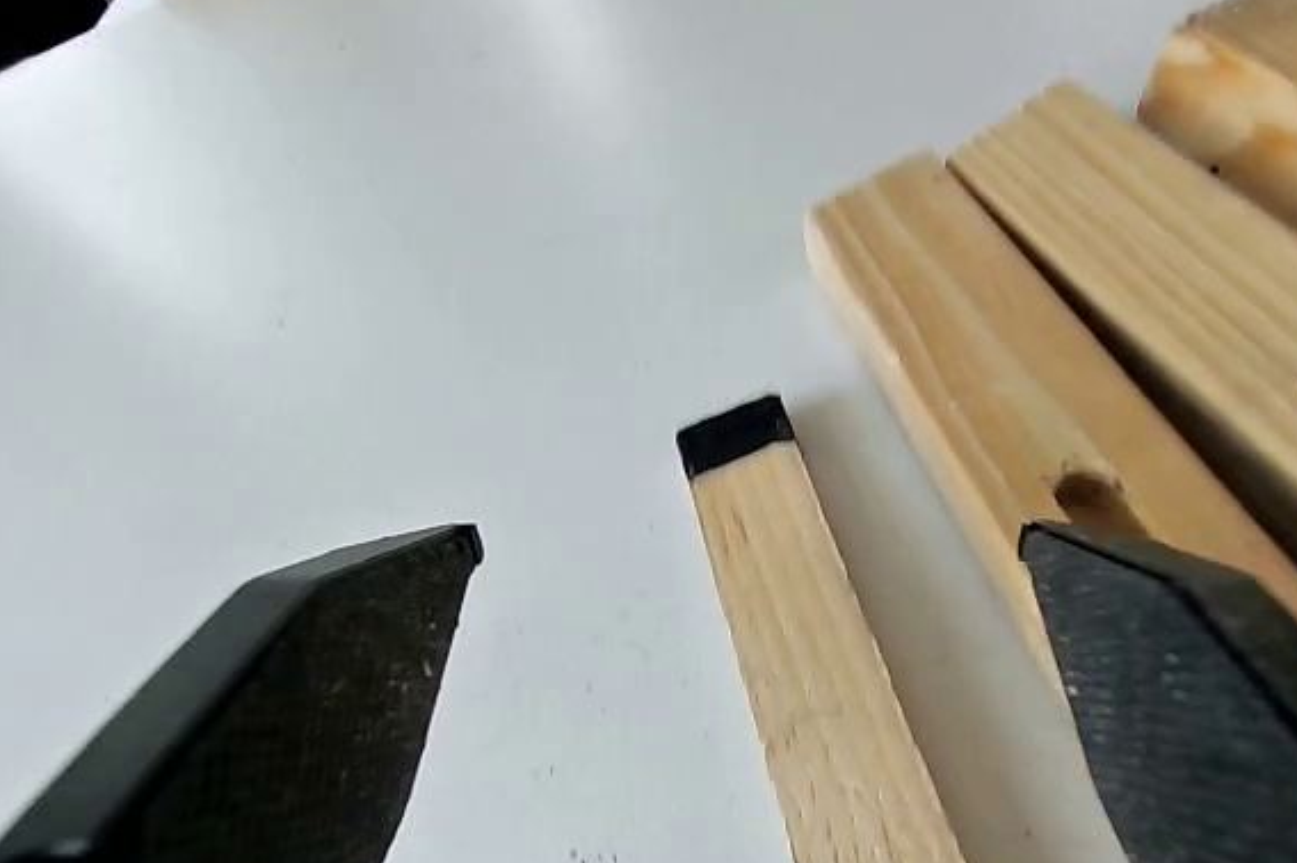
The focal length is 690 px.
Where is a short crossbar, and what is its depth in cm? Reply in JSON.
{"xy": [834, 749], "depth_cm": 11.9}
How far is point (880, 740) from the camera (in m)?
0.118
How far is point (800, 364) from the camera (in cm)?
17.5
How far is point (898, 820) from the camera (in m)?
0.111
